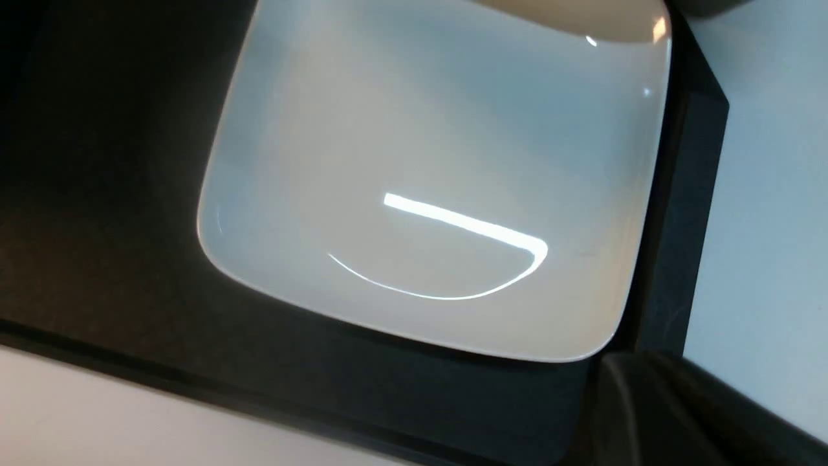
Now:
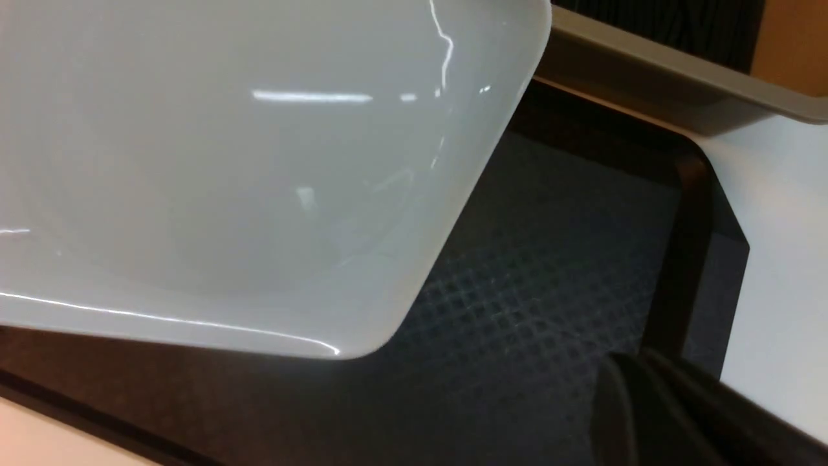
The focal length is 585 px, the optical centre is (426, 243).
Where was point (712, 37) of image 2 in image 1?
out of view
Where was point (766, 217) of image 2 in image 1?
[764, 106]
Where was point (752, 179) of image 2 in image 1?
[751, 66]
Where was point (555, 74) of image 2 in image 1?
out of view
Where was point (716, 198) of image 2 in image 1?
[713, 86]
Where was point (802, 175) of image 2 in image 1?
[803, 59]
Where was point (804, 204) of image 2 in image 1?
[804, 91]
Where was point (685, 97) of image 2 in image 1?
out of view
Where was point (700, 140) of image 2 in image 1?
[696, 25]
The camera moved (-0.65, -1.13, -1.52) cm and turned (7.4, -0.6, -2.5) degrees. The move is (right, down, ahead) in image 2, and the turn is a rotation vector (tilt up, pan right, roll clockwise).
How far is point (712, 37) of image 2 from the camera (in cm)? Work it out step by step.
Same point in image 1: out of view, so can't triangulate
Depth ≈ 42.0 cm
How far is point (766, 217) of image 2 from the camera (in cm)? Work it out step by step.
Same point in image 1: (764, 106)
Lens distortion: small
With the camera's turn undone = (764, 106) rotated by (-7.4, 0.6, 2.5) degrees = (769, 198)
Parallax in y = 198 − 217 = -19 px
Pixels from centre = 198 − 243 = -45 px
Depth = (focal length × move down − pixels from centre × move ahead) ÷ parallax = (585 × (-1.13) − (-45) × (-1.52)) ÷ (-19) = (-661.05 − 68.4) ÷ (-19) = -729.45 ÷ (-19) = 38.4 cm
